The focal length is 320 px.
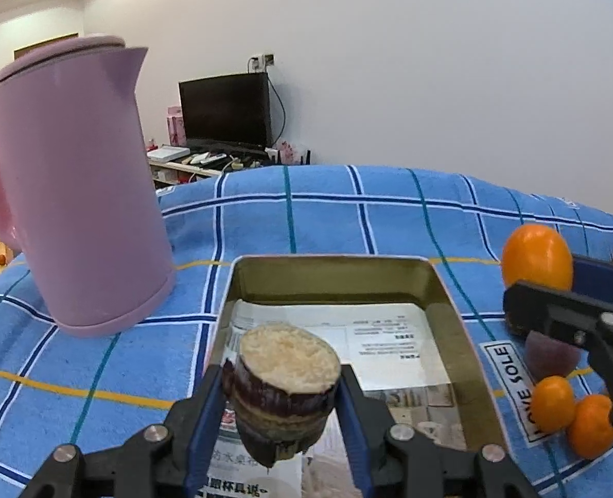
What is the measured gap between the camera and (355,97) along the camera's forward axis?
1.388 meters

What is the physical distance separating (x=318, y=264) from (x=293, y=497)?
0.157 meters

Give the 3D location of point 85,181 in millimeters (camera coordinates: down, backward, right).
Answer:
(-51, -167, -143)

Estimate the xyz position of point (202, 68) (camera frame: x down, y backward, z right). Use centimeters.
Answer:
(-127.4, -183.5, -67.4)

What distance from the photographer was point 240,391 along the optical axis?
0.091m

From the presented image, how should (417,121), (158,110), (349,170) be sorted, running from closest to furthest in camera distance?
(349,170)
(417,121)
(158,110)

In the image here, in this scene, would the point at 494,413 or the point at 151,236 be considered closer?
the point at 494,413

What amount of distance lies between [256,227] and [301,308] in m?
0.113

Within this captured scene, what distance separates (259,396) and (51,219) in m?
0.189

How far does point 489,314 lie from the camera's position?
0.806 ft

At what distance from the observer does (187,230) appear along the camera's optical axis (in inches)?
12.82

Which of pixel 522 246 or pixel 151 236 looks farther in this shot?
pixel 151 236

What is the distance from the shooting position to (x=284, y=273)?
9.23 inches

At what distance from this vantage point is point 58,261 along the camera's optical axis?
17.7cm

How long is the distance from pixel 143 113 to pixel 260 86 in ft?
5.240

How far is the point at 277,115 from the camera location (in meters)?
1.692

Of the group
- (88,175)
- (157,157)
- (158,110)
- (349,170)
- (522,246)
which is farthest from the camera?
(158,110)

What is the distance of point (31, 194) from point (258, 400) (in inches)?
7.90

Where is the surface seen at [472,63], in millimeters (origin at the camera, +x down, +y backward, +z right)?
(-790, -1002, 692)

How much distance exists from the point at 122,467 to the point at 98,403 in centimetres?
14.9

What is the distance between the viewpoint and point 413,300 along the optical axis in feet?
0.799

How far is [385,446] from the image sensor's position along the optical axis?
69 mm

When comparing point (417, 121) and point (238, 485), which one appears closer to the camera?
point (238, 485)
